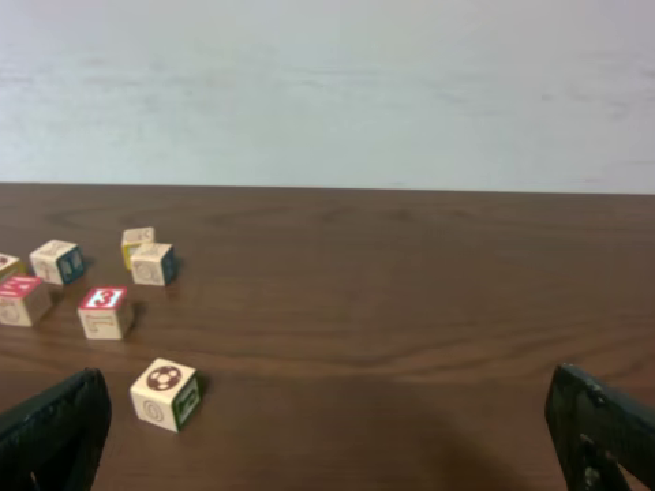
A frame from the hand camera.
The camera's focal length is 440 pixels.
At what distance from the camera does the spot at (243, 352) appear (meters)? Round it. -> roughly 0.34 m
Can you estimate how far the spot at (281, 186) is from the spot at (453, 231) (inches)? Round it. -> roughly 9 in
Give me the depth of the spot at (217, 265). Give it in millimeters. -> roughly 446 mm
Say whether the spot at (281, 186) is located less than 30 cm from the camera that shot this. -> no
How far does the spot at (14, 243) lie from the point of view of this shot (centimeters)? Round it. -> roughly 47 cm
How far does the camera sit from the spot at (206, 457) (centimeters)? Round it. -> roughly 27 cm
